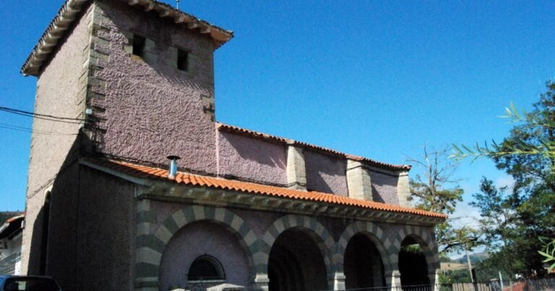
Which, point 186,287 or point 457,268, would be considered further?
point 457,268

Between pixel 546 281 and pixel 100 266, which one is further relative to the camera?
pixel 546 281

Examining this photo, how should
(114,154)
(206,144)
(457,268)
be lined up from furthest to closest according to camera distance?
(457,268), (206,144), (114,154)

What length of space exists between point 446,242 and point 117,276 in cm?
2120

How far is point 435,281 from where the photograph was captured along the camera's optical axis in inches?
589

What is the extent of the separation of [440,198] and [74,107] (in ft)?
72.2

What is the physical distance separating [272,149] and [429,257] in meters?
6.58

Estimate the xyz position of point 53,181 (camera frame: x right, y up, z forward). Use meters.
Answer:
(-6.16, -0.99, 12.20)

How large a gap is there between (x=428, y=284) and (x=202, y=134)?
880 centimetres

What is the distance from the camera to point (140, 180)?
8.38 m

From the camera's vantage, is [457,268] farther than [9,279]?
Yes

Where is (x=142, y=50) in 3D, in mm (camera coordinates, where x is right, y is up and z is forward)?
(-3837, 2681, 12586)

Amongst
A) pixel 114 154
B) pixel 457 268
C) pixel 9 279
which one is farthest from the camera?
pixel 457 268

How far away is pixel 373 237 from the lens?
13500mm

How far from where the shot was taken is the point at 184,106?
504 inches

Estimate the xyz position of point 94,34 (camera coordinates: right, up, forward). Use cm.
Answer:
(-472, 287, 1146)

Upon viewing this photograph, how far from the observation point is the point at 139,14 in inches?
495

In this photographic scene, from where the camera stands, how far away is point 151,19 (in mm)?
12836

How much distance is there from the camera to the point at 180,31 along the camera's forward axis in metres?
13.5

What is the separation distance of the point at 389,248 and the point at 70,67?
1076 cm

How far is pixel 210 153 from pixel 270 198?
312 cm

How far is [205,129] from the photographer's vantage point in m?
13.1

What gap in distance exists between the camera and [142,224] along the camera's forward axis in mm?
8445
